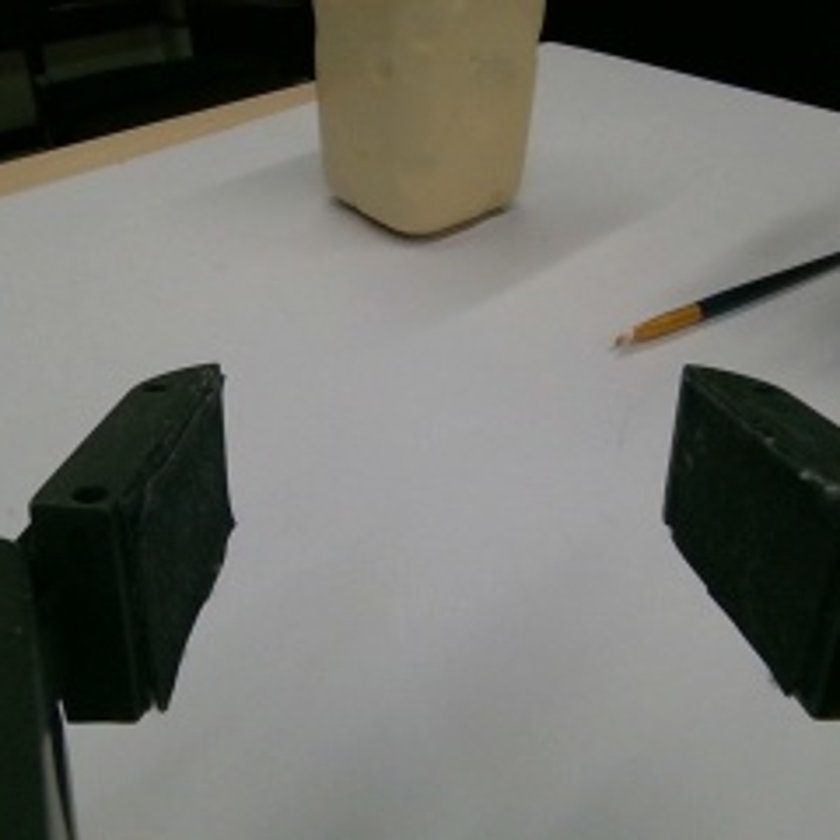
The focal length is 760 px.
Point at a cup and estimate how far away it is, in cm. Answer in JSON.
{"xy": [428, 106], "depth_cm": 31.5}
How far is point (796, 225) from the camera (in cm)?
37.8
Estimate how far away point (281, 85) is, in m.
1.201
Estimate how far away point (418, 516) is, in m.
0.230
